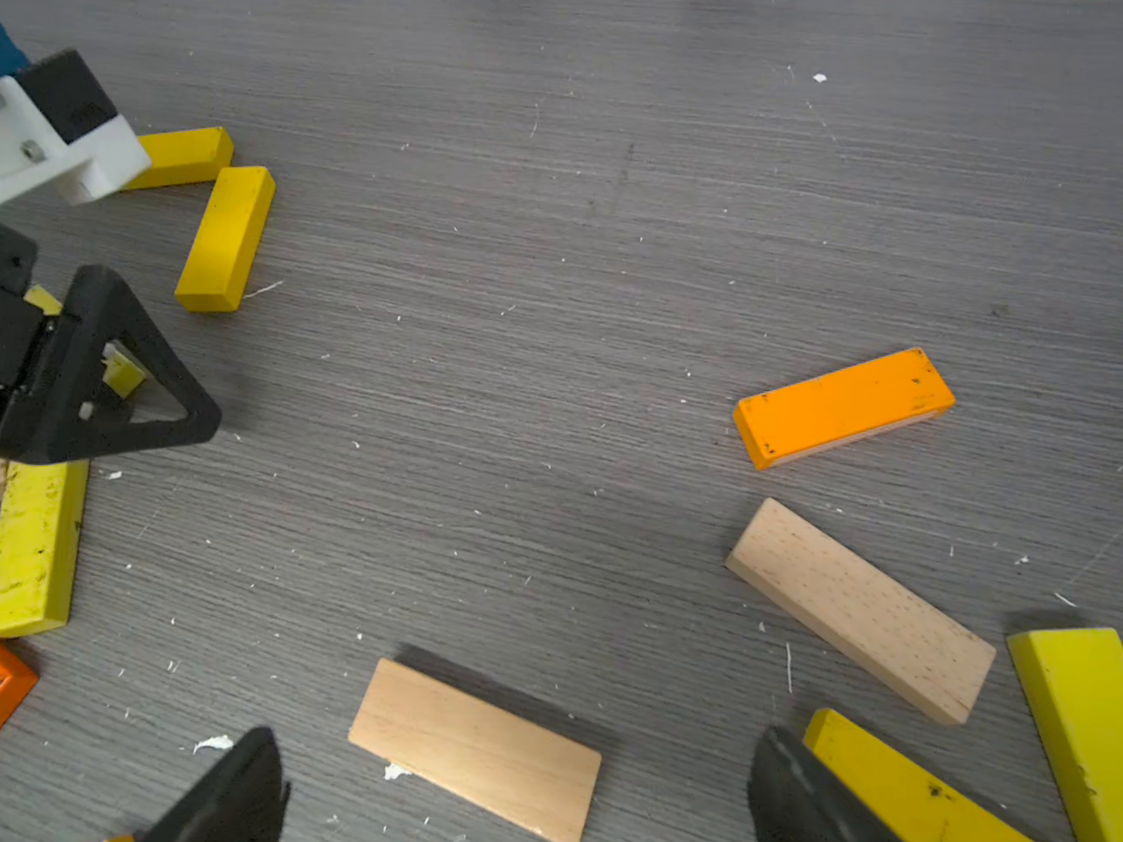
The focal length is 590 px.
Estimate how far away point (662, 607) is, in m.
0.237
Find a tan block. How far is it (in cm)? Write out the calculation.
Location: (473, 754)
Endpoints: (361, 702), (591, 804)
Span in the image = √((591 - 361)² + (804 - 702)²) = 252 px
Physical span ≈ 8.9 cm
Depth = focal length × physical span / span in the image = 590 × 8.9 / 252 = 20.8 cm
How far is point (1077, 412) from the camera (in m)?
0.255
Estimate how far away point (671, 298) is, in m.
0.303
